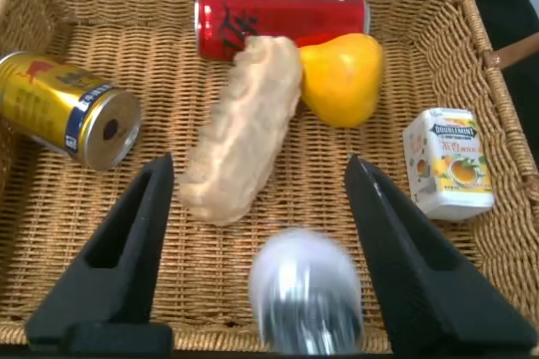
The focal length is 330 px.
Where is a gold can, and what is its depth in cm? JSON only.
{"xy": [67, 108], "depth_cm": 21.9}
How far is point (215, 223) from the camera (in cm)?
24.8
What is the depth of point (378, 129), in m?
0.300
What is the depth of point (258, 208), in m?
0.266
